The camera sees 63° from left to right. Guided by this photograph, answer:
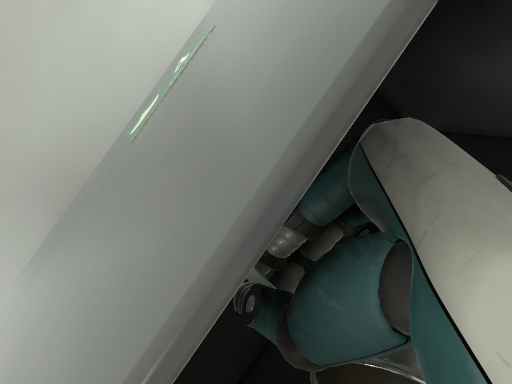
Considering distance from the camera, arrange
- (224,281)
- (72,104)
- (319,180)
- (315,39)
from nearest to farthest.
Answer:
(224,281), (315,39), (319,180), (72,104)

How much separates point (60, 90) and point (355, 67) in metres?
0.377

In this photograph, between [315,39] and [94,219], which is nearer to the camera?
[315,39]

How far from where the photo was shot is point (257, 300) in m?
0.160

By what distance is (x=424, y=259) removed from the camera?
87mm

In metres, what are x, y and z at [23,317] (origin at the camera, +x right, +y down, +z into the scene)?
(-0.110, 0.060, 0.199)

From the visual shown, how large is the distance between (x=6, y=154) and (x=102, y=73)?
11.4 centimetres

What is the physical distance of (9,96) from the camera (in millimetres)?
374

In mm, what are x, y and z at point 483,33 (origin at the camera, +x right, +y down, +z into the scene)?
(137, -96, 253)

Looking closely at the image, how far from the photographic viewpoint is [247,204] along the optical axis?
0.074 m

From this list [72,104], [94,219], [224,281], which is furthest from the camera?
[72,104]

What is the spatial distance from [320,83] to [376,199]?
0.046m

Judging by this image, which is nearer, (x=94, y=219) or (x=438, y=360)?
(x=438, y=360)

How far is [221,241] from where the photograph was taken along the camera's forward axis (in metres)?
0.074

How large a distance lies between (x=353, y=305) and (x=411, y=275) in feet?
0.052

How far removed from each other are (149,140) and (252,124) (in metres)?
0.118

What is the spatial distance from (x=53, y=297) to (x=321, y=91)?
144 mm

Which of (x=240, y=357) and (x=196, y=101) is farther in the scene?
(x=240, y=357)

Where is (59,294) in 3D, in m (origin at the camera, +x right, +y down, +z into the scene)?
(-0.076, 0.040, 0.162)

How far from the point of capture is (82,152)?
0.404 meters

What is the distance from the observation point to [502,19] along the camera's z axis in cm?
23.4

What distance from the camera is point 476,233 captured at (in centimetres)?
8.1

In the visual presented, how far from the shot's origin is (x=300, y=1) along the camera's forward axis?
126mm
